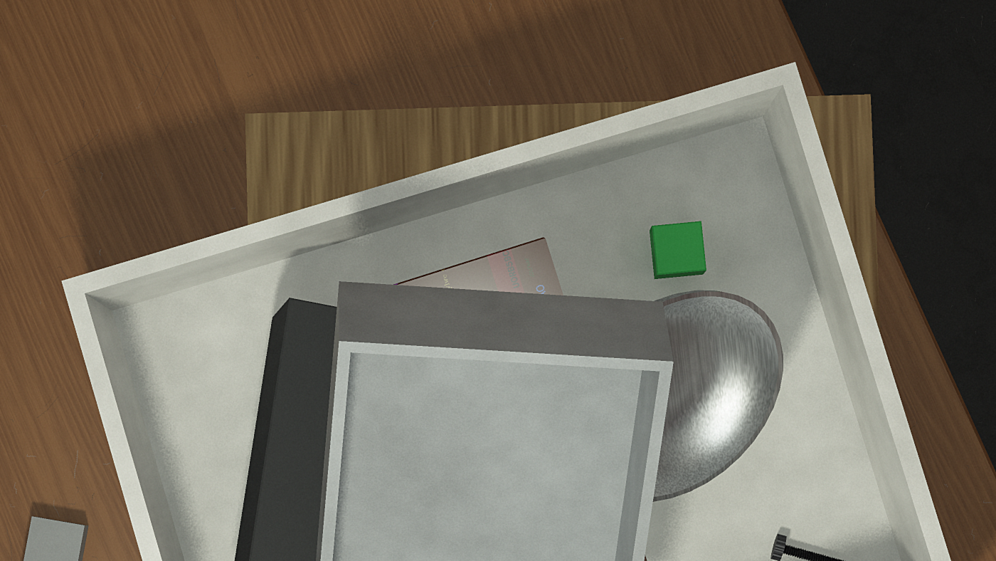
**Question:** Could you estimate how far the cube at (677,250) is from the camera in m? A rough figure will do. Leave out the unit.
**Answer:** 1.7

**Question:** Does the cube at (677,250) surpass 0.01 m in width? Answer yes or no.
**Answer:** yes

